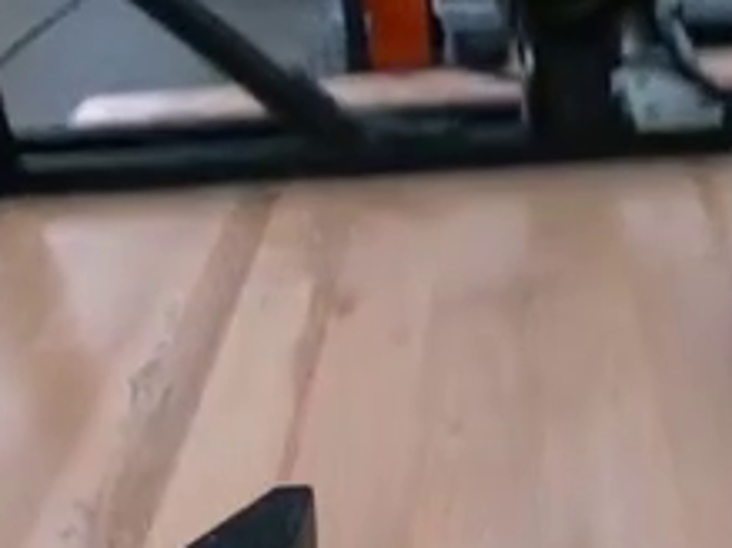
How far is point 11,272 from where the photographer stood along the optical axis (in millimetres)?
590

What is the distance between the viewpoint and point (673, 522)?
1.174 feet

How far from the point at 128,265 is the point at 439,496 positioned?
0.861ft

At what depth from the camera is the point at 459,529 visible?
0.367m

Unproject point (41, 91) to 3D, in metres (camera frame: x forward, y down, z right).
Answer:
(3.313, -0.535, -0.957)

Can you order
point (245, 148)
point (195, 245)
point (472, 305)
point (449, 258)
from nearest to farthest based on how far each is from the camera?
point (472, 305) → point (449, 258) → point (195, 245) → point (245, 148)

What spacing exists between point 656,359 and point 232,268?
227 mm

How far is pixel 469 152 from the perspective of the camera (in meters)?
0.637

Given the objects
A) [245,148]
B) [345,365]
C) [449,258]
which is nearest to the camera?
[345,365]

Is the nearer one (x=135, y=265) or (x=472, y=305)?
(x=472, y=305)

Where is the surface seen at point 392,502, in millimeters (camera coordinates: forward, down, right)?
(384, 82, 10)

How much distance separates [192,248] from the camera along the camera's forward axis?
1.938ft

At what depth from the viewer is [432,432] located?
0.418 meters

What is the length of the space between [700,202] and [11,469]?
0.366 metres

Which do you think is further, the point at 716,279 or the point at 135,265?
the point at 135,265

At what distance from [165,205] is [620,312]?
0.948ft

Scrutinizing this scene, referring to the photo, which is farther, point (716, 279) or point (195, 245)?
point (195, 245)

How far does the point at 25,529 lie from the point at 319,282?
0.645 feet

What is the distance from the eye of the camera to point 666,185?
59.5 cm

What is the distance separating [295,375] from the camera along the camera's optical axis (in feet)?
1.531

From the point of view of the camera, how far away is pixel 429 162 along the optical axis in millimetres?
643

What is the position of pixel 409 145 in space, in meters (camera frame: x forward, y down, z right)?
(0.641, -0.074, 0.026)

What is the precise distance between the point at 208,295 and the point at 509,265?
14.9 cm
